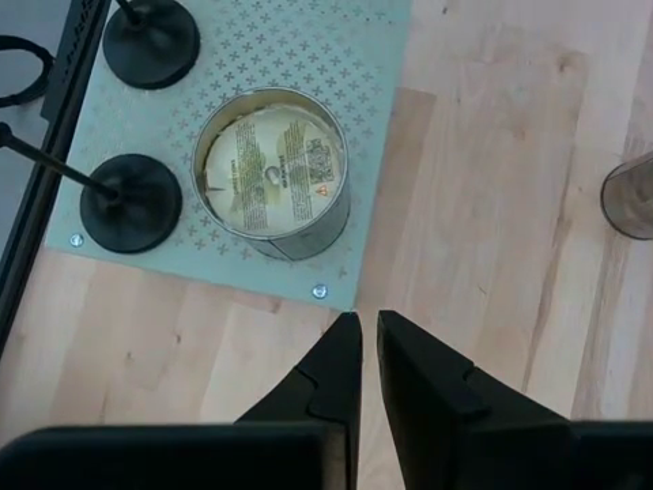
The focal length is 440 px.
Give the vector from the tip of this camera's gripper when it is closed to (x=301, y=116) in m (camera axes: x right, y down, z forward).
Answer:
(-0.022, -0.086, 0.117)

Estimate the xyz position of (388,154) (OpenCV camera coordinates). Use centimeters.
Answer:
(6.2, -9.1, 44.3)

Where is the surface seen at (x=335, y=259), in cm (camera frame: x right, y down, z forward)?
(0.6, 0.9, 28.8)

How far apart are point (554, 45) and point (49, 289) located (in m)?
0.57

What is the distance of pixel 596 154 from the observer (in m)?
0.43

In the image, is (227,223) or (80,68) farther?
(80,68)

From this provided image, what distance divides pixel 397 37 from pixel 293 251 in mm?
169

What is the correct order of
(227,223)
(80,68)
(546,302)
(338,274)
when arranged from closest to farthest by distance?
(227,223) → (338,274) → (546,302) → (80,68)

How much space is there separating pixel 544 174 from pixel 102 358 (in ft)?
1.54

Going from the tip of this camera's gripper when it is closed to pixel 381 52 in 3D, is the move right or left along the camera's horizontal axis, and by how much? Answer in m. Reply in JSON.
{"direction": "right", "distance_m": 0.028}

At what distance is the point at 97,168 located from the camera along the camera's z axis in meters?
0.29

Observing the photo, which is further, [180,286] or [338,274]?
[180,286]

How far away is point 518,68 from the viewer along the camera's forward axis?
45.2 centimetres

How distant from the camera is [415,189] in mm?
435

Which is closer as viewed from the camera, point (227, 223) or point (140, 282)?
point (227, 223)

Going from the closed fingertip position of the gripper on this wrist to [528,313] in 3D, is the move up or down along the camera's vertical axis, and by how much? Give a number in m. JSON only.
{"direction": "down", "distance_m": 0.044}

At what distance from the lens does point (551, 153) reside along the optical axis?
43.6 centimetres

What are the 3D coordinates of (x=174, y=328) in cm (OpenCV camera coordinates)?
(-14.8, 8.1, 42.6)

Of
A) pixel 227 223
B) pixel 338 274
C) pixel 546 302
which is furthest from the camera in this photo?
pixel 546 302

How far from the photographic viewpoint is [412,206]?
0.43 metres

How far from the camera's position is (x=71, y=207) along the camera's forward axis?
0.30 meters

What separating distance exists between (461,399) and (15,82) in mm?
1615

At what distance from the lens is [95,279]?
43.6 cm

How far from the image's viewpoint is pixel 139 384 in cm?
42.0

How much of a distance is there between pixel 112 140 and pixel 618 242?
1.470 ft

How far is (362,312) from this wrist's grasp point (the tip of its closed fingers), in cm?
31.5

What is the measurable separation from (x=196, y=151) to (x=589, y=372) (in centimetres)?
39.4
